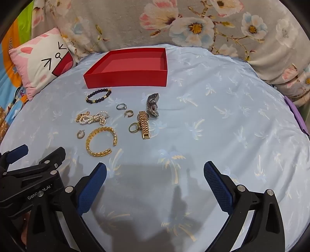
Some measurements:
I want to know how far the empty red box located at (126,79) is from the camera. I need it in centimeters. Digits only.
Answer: 29.3
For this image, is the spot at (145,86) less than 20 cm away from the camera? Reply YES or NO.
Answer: NO.
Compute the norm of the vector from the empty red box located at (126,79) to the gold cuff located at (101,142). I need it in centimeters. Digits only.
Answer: 18.5
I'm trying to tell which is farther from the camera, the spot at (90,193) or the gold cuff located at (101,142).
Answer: gold cuff located at (101,142)
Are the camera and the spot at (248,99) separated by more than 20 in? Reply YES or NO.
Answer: NO.
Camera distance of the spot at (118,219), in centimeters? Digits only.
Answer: 11.9
